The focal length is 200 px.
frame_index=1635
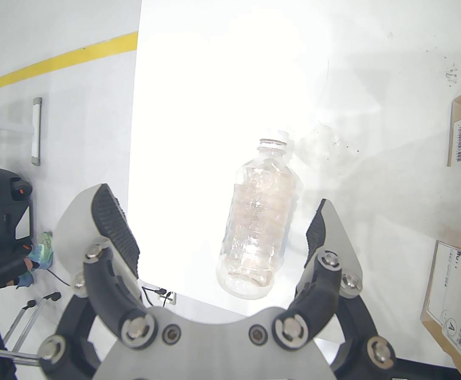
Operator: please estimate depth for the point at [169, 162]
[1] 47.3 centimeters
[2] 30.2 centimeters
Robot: 2
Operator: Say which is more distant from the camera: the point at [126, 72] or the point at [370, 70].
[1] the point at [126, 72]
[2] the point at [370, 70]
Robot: 1
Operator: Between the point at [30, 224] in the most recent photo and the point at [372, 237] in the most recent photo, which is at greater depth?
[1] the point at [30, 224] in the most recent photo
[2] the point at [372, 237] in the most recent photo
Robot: 1
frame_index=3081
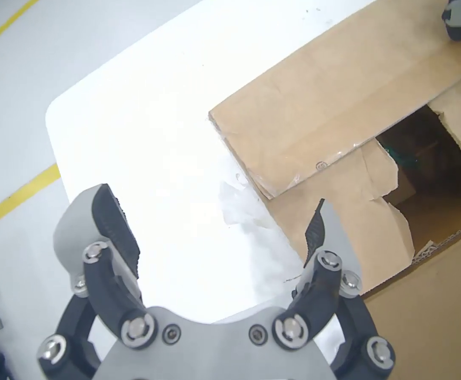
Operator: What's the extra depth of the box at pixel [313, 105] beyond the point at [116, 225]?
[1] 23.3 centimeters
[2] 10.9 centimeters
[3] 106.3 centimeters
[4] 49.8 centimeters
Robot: 2
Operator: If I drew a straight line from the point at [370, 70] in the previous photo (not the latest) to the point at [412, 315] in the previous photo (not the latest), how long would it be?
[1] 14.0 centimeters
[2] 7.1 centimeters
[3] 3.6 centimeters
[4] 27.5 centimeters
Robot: 4
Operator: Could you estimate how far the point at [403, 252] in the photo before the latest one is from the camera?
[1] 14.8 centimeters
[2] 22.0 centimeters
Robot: 2
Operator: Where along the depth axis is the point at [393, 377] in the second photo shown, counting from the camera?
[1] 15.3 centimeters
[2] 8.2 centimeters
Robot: 1
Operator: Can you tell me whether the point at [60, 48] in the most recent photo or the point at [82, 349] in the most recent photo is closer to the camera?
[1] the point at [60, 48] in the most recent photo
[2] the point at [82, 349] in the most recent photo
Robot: 2
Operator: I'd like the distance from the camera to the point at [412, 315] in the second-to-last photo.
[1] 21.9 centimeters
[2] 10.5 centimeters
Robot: 1
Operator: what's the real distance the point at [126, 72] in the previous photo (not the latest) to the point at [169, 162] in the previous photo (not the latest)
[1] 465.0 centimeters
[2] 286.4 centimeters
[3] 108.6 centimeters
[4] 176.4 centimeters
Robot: 3
